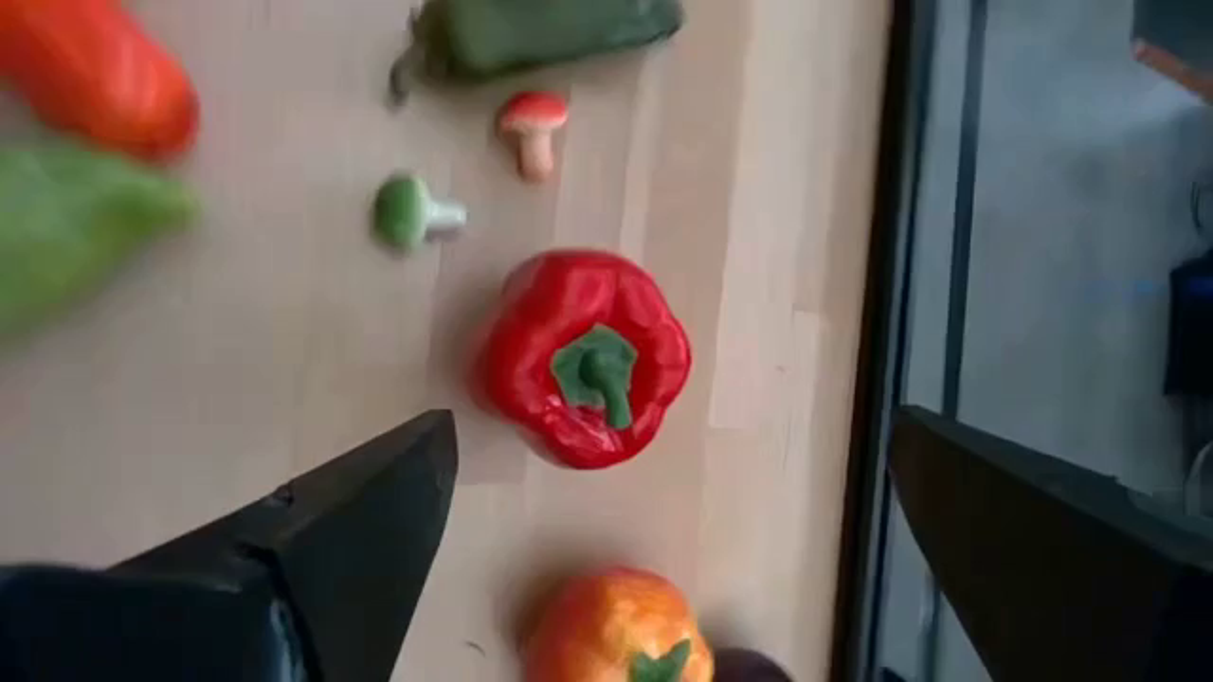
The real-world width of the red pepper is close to 7cm.
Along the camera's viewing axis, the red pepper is 20cm out.
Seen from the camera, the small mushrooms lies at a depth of 26cm.
